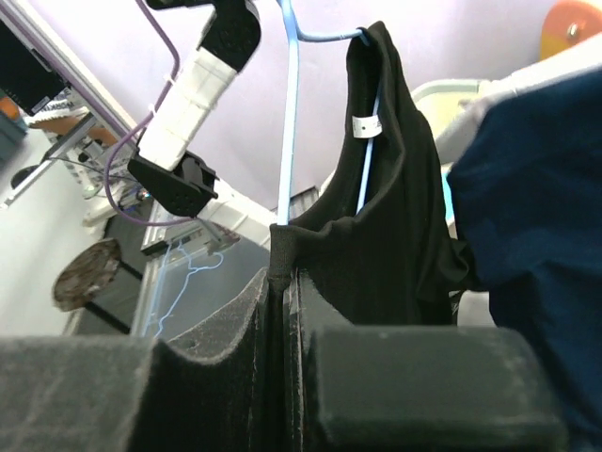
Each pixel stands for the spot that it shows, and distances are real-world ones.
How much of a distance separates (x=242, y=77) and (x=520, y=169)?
25.30 inches

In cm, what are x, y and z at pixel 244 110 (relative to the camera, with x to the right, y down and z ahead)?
(-13.1, -26.9, 83.9)

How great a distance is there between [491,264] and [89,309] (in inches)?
63.85

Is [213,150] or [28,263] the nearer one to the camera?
[213,150]

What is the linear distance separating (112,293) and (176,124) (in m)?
2.518

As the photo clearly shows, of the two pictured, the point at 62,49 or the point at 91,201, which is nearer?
the point at 62,49

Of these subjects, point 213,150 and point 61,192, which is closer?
point 213,150

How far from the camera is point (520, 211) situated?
0.318 meters

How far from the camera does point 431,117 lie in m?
0.789

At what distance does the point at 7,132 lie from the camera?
8.451ft

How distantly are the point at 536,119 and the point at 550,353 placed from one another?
0.249 metres

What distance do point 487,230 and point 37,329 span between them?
8.916ft

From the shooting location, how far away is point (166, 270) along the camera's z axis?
108.5 cm

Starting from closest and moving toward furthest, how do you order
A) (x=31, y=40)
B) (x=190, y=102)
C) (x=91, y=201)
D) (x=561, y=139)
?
(x=561, y=139) < (x=190, y=102) < (x=31, y=40) < (x=91, y=201)

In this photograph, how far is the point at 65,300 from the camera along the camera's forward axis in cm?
142.8

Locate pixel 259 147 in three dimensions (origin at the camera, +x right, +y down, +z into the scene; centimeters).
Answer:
(-10.5, -20.2, 91.0)

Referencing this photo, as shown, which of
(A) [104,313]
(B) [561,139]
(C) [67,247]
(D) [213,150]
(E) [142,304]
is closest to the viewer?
(B) [561,139]

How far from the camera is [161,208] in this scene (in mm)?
1283

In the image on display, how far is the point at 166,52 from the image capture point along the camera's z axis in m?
0.721

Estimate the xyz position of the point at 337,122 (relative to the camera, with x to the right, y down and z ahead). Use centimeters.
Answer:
(8.6, -25.8, 89.5)

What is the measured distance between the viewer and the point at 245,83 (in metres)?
0.798

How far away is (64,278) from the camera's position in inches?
60.83

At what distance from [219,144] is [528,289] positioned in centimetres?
73.3
